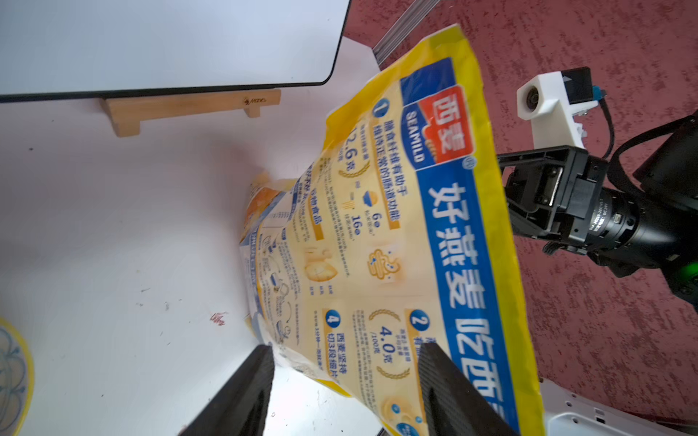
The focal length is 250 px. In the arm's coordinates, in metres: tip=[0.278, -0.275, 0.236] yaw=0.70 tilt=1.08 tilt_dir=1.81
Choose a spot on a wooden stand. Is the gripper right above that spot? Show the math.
Wooden stand: pixel (188, 108)
Spot straight below the gripper: (206, 346)
Offset right in the image ≈ -0.077 m
Offset up in the image ≈ 0.216 m
Image right, in the arm's axes = (cos(yaw), sin(yaw)) = (cos(0.70), sin(0.70)) = (0.765, 0.644)
Image up, in the arm's axes = (-sin(yaw), cos(yaw)) = (-0.644, 0.765)
Move = offset right × image right + offset up × image up = -0.077 × (0.765, 0.644) + 0.216 × (-0.644, 0.765) = (-0.198, 0.116) m
Target = tip + move = (0.278, -0.275) + (-0.198, 0.116) = (0.080, -0.159) m
Distance to move = √((-0.198)² + 0.116²) = 0.229 m
Lined up (within 0.02 m)? 0.229 ≥ 0.02, so no
